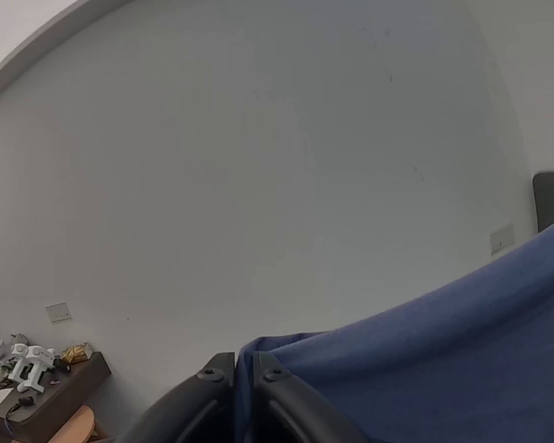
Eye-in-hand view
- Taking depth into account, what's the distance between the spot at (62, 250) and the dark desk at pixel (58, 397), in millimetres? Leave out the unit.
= 673
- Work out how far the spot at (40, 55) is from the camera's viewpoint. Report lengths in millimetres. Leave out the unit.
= 951
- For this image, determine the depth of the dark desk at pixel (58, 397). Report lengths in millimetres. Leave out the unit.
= 750
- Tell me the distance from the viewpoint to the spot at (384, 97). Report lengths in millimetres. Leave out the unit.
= 1001
